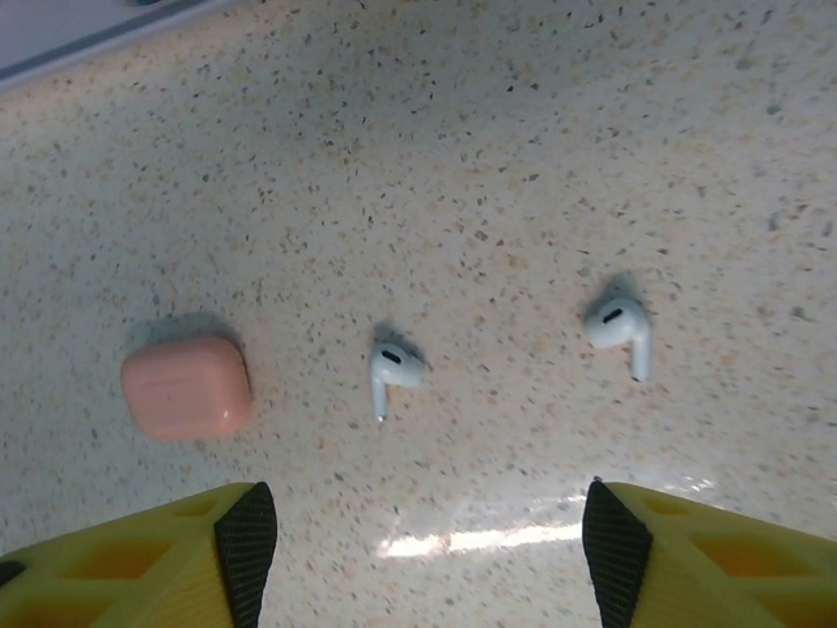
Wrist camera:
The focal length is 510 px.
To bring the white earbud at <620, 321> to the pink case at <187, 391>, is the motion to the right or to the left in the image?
left

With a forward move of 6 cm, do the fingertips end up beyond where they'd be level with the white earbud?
nope

